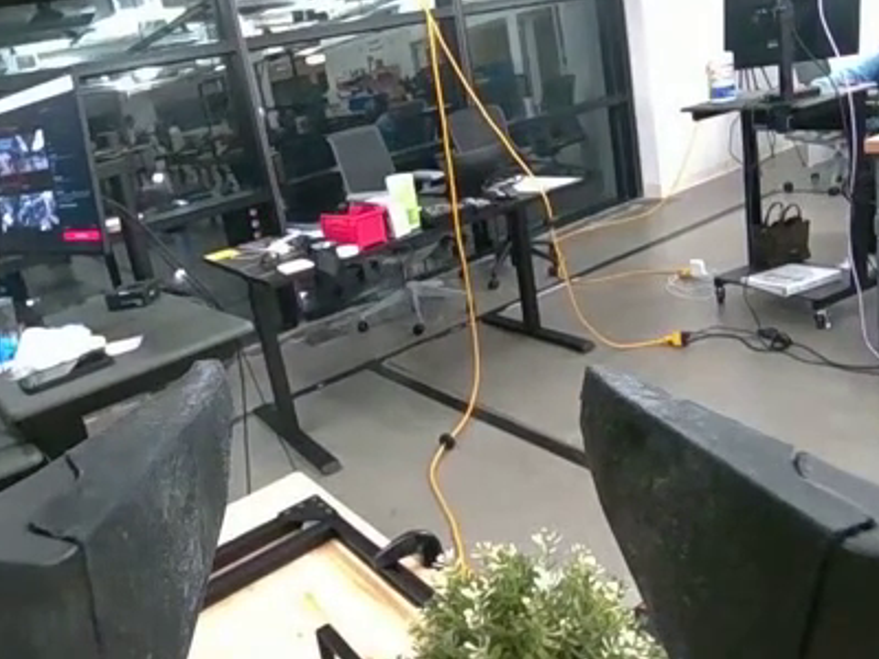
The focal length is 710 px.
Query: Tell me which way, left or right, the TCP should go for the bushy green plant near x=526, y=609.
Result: Should be right.
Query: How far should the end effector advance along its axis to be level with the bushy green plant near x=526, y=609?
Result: I'd say 0.246 meters.
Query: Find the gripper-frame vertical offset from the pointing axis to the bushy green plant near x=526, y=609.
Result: Go 0.302 meters down.
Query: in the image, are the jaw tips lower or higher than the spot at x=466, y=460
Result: In the image, the jaw tips appear higher than the spot at x=466, y=460.
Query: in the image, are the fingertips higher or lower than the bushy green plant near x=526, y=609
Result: In the image, the fingertips appear higher than the bushy green plant near x=526, y=609.
